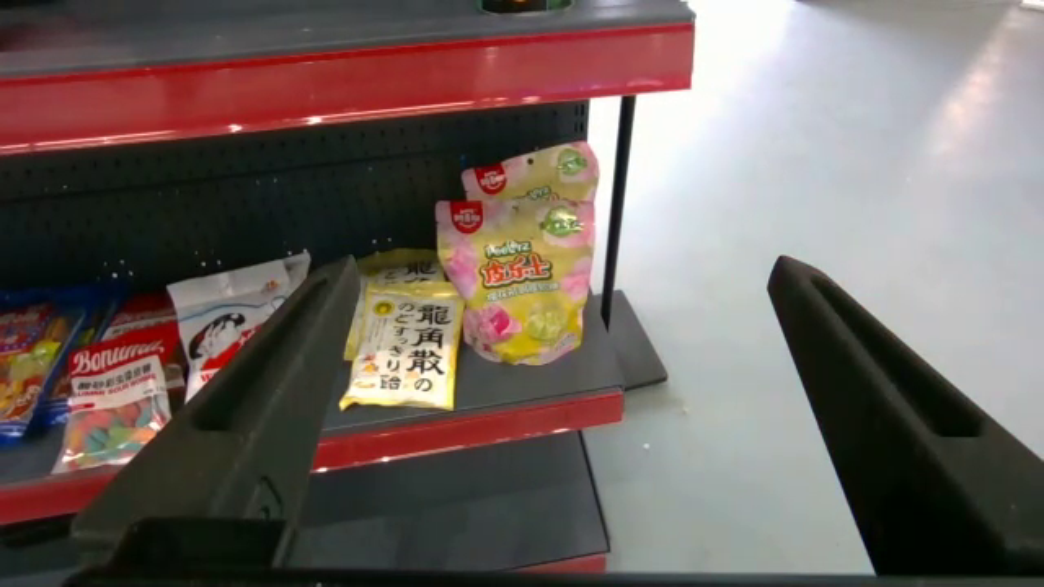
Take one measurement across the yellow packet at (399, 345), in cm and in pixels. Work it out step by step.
Real size ≈ 11.9 cm
Edges: (359, 345), (457, 345)
Apparent size = 457 - 359 = 98 px
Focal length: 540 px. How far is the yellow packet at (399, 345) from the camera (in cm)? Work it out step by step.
Distance from the camera = focal length × real size / apparent size = 540 × 11.9 / 98 = 65.6 cm
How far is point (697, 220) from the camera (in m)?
1.571
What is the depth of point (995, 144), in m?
1.840
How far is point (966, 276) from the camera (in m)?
1.437
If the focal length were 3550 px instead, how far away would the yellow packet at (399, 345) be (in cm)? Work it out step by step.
Distance from the camera = focal length × real size / apparent size = 3550 × 11.9 / 98 = 431.1 cm
